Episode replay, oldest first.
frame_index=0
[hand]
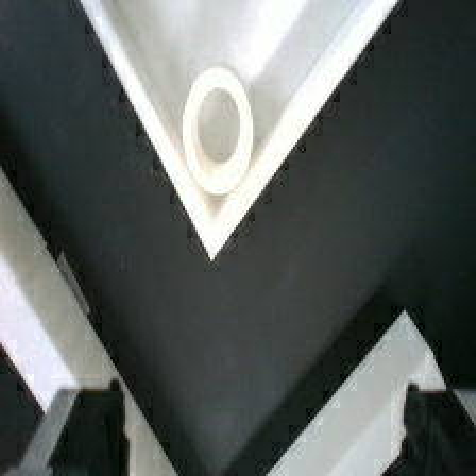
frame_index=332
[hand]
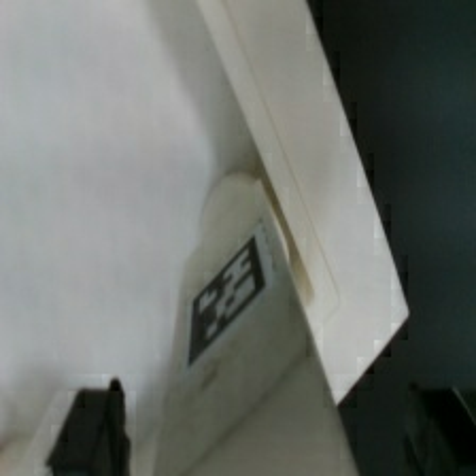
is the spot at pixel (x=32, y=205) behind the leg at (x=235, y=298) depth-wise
Yes
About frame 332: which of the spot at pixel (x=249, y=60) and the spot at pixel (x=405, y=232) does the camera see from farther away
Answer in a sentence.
Seen from the camera, of the spot at pixel (x=249, y=60) and the spot at pixel (x=405, y=232) the further one is the spot at pixel (x=405, y=232).
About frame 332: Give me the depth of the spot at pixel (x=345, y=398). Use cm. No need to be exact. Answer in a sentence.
The spot at pixel (x=345, y=398) lies at roughly 16 centimetres from the camera.
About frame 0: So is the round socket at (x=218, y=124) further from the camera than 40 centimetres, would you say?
No
